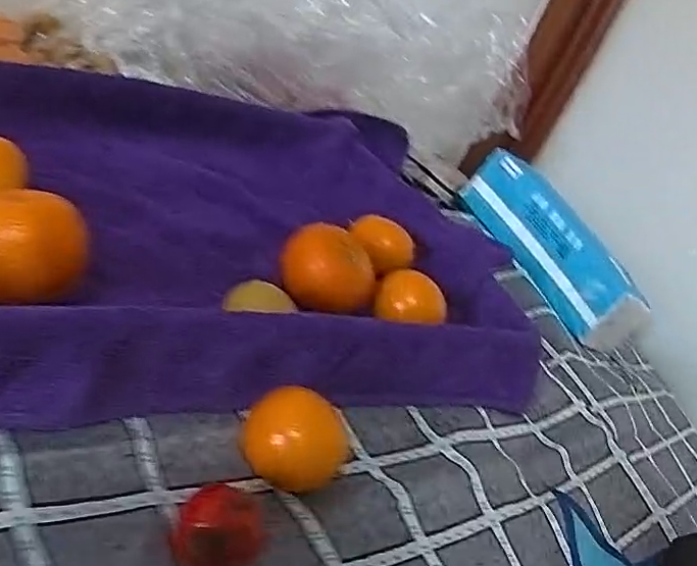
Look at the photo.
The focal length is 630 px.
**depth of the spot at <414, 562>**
Looks like 19.3 cm.

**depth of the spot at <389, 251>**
Looks like 32.4 cm.

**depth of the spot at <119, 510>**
Looks like 15.2 cm.

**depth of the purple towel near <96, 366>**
Looks like 15.8 cm.

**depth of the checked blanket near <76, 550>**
Looks like 13.4 cm.

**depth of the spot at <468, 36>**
Looks like 56.7 cm.

